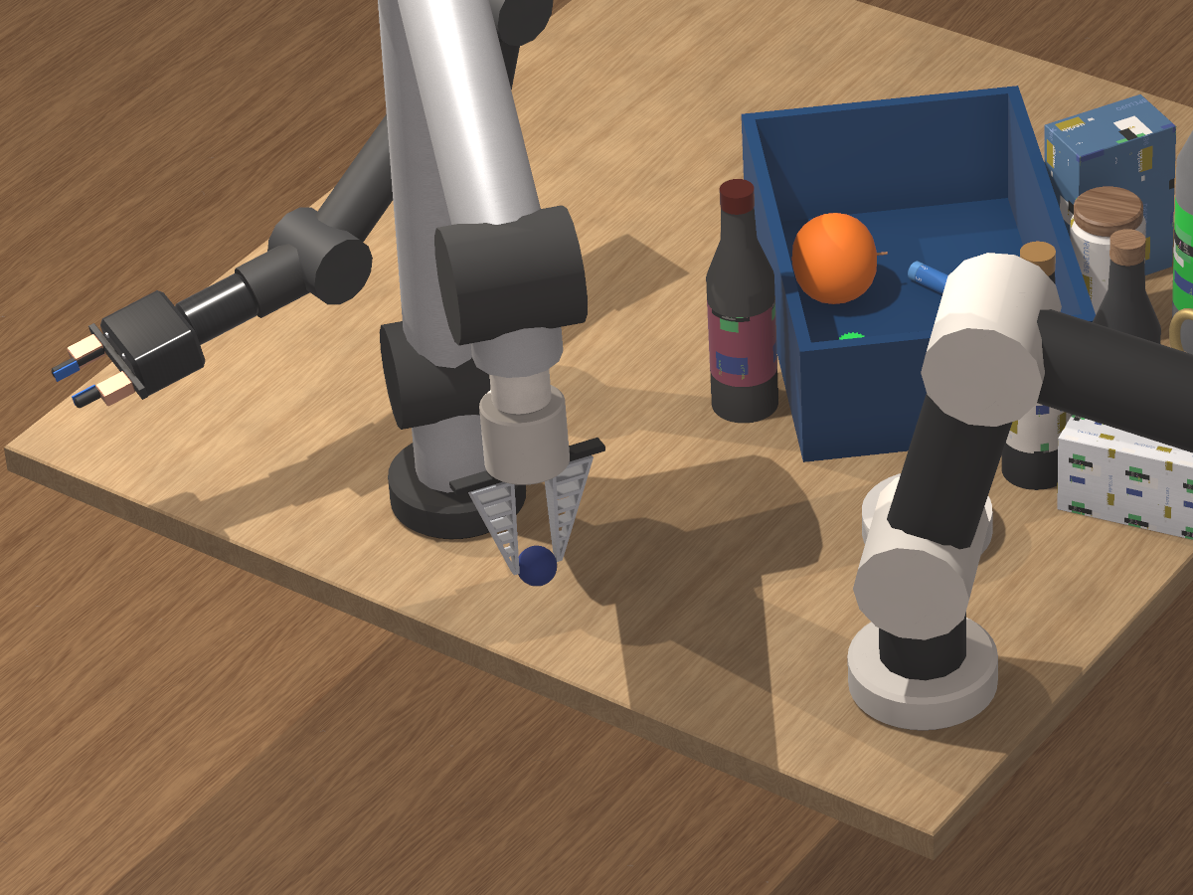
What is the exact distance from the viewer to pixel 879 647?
3.811 meters

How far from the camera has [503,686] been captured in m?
4.974

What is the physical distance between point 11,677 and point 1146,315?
1.579m

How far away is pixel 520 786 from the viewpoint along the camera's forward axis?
190.73 inches

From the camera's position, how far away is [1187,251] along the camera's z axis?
4.117 m

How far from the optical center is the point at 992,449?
11.938ft

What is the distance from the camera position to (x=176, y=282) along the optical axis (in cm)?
560.7

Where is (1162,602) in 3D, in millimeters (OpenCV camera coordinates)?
(478, 131, 3927)

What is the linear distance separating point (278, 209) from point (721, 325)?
68.23 inches

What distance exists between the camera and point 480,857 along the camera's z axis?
4.759m

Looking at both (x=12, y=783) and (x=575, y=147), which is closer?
(x=575, y=147)

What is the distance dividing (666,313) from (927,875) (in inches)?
29.73

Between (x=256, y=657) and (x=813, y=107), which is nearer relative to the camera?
(x=813, y=107)

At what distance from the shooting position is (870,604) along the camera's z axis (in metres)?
3.727

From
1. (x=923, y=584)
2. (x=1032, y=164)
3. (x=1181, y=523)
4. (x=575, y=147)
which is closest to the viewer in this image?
(x=923, y=584)

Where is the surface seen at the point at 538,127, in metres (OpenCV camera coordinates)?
(-0.057, -0.311, 4.528)

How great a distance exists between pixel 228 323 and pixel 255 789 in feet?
3.413

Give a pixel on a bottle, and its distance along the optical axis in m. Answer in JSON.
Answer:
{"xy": [742, 314], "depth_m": 4.059}
